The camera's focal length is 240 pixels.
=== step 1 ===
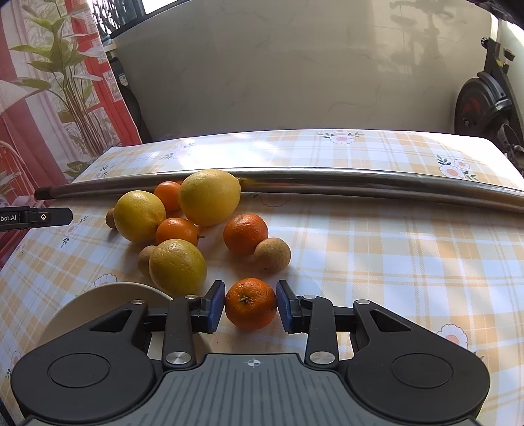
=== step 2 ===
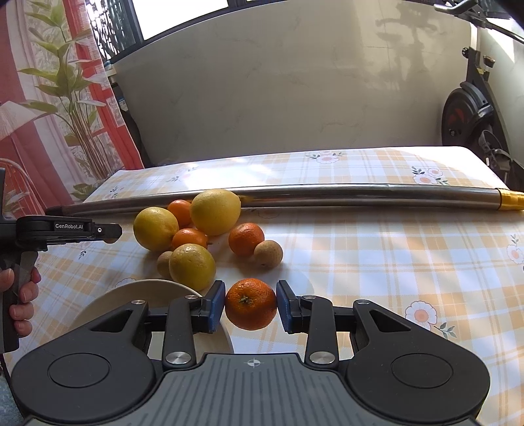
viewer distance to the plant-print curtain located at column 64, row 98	0.641 metres.
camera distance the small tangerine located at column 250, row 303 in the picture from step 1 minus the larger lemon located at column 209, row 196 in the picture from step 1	-0.090 metres.
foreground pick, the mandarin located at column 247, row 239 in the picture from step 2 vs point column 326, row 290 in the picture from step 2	Point column 326, row 290 in the picture from step 2.
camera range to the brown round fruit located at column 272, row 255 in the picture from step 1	0.183 metres.
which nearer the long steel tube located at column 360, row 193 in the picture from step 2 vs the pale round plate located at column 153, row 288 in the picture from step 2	The pale round plate.
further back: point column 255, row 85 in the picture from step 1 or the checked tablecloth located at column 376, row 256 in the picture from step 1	Point column 255, row 85 in the picture from step 1.
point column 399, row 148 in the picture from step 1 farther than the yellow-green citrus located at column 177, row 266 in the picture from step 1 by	0.118 metres.
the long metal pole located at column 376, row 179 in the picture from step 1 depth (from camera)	0.214 metres.
